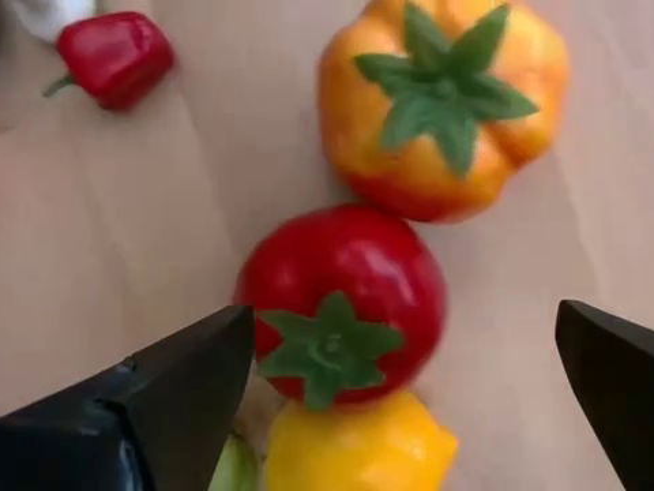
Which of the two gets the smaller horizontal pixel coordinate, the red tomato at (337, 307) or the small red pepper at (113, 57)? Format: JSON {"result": "the small red pepper"}
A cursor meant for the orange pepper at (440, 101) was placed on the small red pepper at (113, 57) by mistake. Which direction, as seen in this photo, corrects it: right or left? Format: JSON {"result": "right"}
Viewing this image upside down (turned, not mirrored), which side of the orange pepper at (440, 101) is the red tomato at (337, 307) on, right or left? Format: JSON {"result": "right"}
